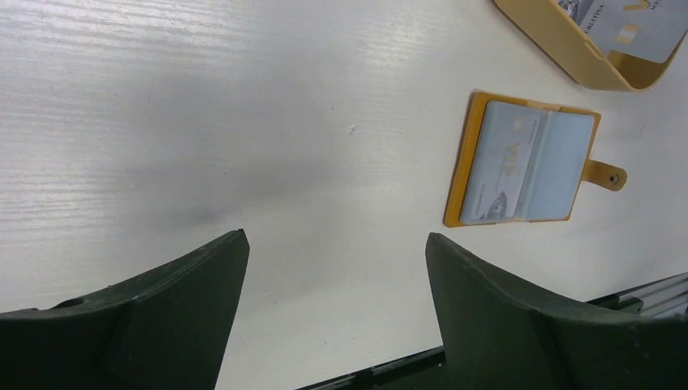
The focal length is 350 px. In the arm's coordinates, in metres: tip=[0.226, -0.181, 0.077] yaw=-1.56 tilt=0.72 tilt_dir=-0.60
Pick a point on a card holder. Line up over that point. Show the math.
Card holder: pixel (524, 166)
Spot straight below the gripper: (288, 193)
Gap right in the picture ≈ 0.194 m
Gap up in the picture ≈ -0.001 m
Picture right, in the arm's axes = (cos(yaw), sin(yaw)) = (cos(-1.56), sin(-1.56)) = (0.011, -1.000)
Picture up, in the arm's axes = (-sin(yaw), cos(yaw)) = (1.000, 0.011)
Move = gap right * picture right + gap up * picture up = 0.194 * (0.011, -1.000) + (-0.001) * (1.000, 0.011) = (0.001, -0.194) m
New position = tip + move = (0.226, -0.181) + (0.001, -0.194) = (0.227, -0.375) m
Length of the move = sqrt(0.001^2 + (-0.194)^2) = 0.194 m
Lined up already (within 0.02 m)? 0.194 >= 0.02, so no
